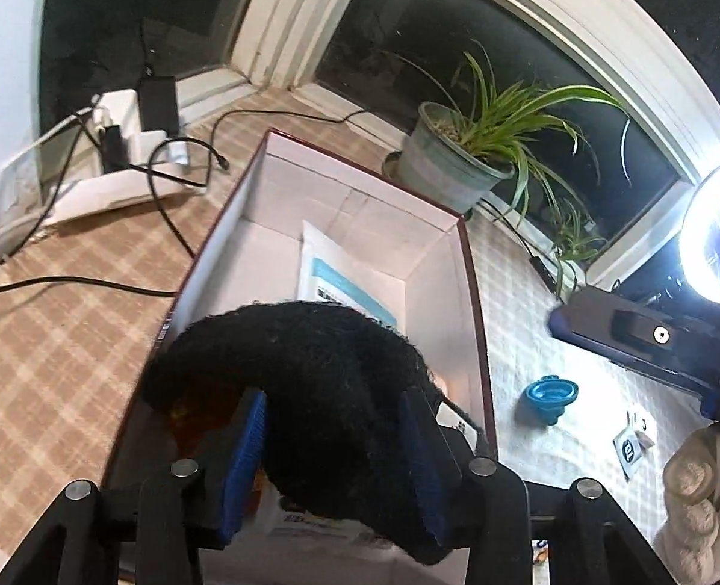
camera range gap pixel (286, 117) over pixel (378, 348): 34.9 cm
camera depth of pixel (240, 163): 38.7 cm
farther from camera (pixel (138, 130) vs pixel (66, 432)): pixel (138, 130)
pixel (180, 478)/pixel (381, 182) closer to camera: pixel (180, 478)
3D dist pixel (240, 163) to pixel (381, 182): 18.4 cm
pixel (286, 117)–pixel (180, 478) distance: 52.5 cm
pixel (66, 432) / pixel (378, 348) distance: 19.9 cm
